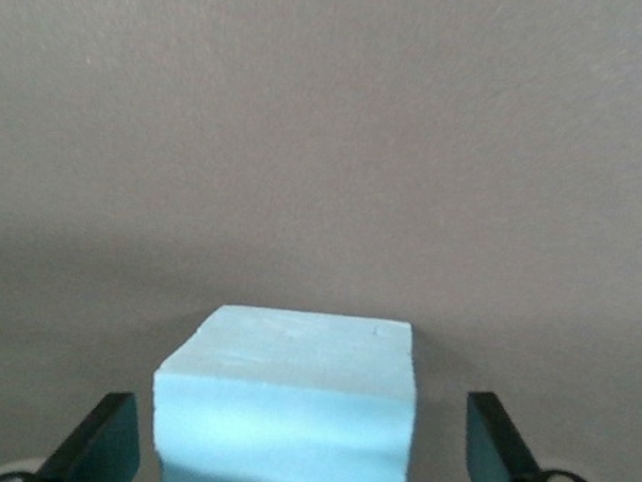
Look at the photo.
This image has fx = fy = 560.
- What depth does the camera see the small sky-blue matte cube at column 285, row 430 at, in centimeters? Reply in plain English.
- Maybe 13.0 centimetres.
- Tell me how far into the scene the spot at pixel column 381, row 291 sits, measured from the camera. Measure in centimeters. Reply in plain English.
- 18.1 centimetres.
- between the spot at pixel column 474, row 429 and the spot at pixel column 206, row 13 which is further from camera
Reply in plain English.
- the spot at pixel column 206, row 13
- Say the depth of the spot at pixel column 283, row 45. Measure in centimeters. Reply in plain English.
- 17.1 centimetres from the camera.
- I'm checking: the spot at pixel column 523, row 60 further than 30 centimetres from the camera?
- no
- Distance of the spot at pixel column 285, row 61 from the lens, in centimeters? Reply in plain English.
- 17.2 centimetres.
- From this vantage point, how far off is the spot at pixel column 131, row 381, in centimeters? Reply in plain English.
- The depth is 19.2 centimetres.
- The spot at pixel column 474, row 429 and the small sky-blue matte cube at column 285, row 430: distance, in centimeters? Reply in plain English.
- They're about 4.8 centimetres apart.
